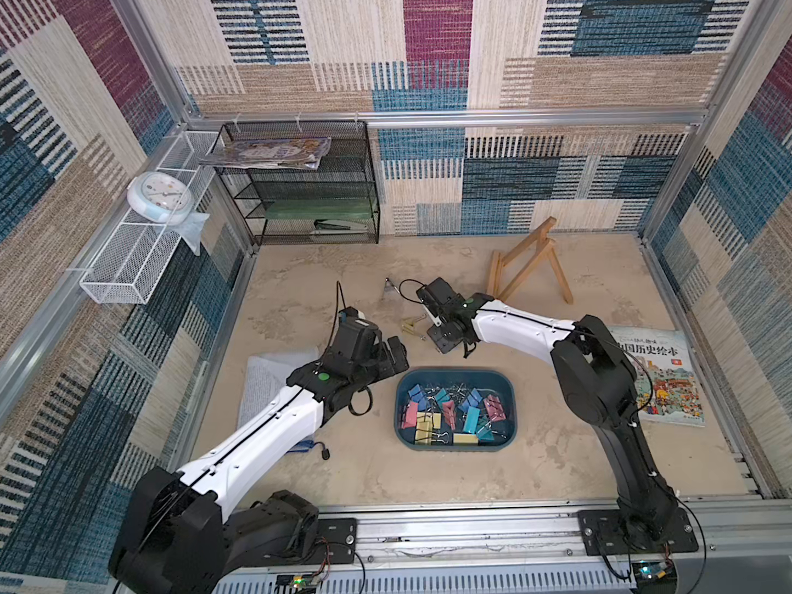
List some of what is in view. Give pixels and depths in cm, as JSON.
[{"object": "pink binder clip", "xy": [493, 402], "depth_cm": 88.2}]
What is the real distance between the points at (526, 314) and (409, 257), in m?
0.588
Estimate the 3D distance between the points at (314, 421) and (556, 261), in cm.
64.8
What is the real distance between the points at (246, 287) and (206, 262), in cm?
12.2
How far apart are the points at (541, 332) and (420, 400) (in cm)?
38.7
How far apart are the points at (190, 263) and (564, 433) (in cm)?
92.3
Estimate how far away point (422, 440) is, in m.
0.847
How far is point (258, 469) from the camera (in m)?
0.480
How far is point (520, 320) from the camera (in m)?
0.649
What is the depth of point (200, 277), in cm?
101.5
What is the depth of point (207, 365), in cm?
101.5
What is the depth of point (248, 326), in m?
1.045
